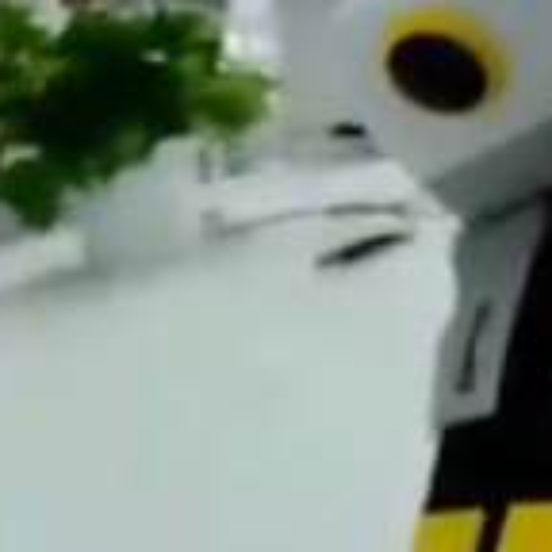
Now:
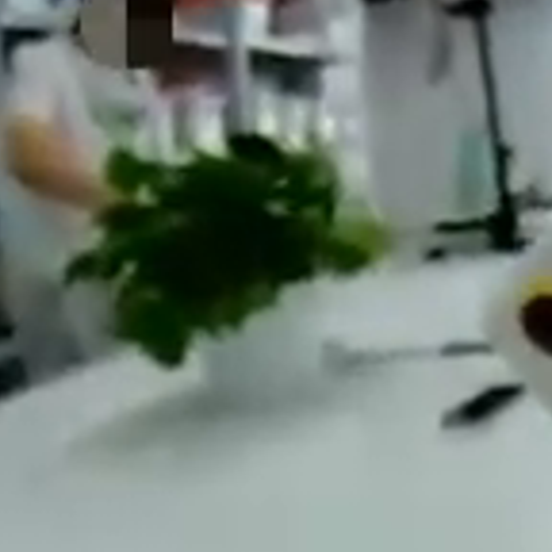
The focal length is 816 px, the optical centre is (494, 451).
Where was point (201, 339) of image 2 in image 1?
[71, 195]
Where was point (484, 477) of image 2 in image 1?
[360, 312]
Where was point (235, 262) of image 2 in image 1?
[107, 112]
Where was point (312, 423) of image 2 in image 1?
[182, 278]
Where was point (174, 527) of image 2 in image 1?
[19, 364]
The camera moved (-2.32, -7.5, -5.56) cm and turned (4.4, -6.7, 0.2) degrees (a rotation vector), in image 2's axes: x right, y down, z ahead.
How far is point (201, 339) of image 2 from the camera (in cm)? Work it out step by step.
In image 1: (71, 195)
Lens distortion: too large to triangulate
Depth by eye ≈ 82.8 cm
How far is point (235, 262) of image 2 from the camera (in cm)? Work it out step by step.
In image 1: (107, 112)
Lens distortion: too large to triangulate
Depth by eye ≈ 78.3 cm
